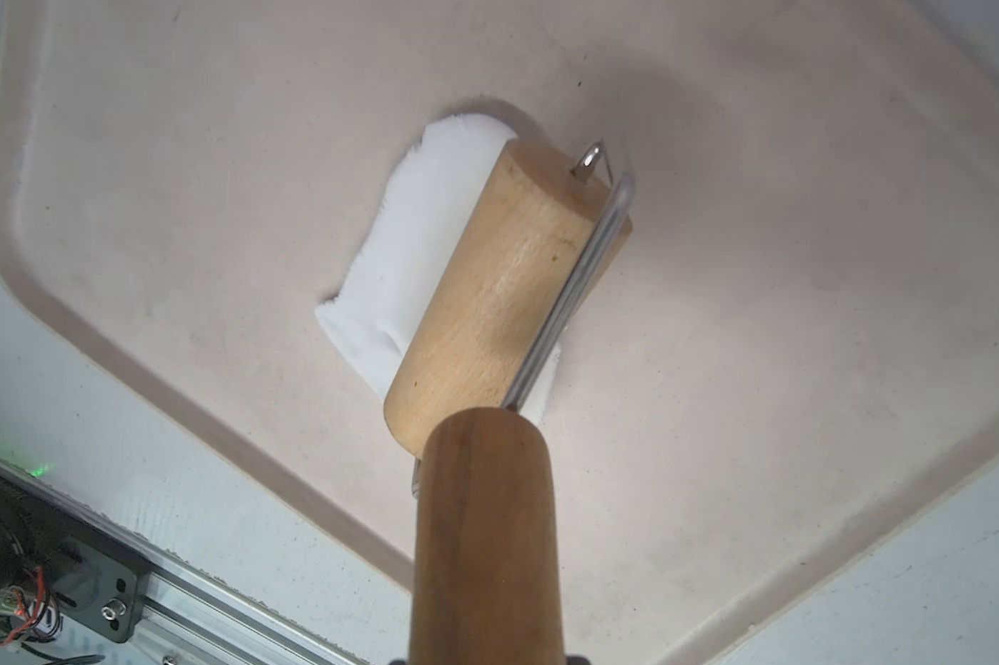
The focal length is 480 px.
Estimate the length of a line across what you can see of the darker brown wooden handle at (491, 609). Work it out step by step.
Real span ≈ 2.4 cm
Endpoints: (412, 609), (560, 609)
Apparent span = 560 − 412 = 148 px
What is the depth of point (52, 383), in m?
0.273
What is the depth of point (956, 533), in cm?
19.3
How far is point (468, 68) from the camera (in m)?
0.170
